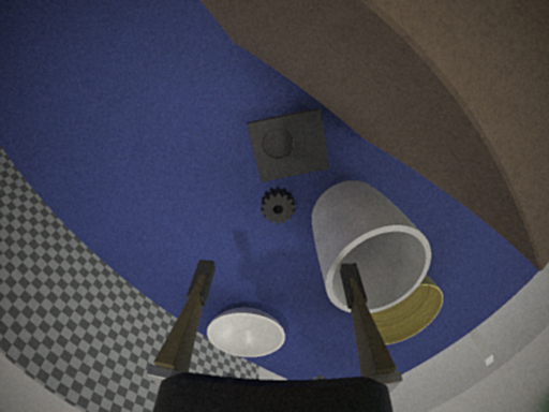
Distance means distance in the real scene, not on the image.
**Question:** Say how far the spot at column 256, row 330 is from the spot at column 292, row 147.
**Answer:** 24.8 cm

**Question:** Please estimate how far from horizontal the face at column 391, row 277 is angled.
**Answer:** 89 deg

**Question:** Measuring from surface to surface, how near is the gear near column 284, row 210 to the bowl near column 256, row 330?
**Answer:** 11.1 cm

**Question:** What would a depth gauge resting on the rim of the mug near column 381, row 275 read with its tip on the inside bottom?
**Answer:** 8.7 cm

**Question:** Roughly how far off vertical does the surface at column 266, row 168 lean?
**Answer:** 90 deg

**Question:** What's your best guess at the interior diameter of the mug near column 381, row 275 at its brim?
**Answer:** 7.5 cm

